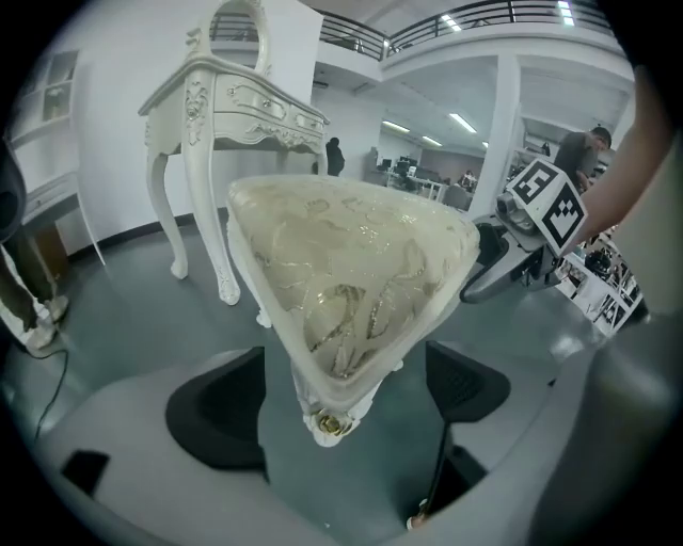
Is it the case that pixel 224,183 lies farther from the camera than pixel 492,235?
yes
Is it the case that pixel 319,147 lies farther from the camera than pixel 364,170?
no
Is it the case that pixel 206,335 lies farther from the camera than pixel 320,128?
no
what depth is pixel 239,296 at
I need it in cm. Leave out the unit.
54.4
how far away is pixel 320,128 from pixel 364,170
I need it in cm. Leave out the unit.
414.6
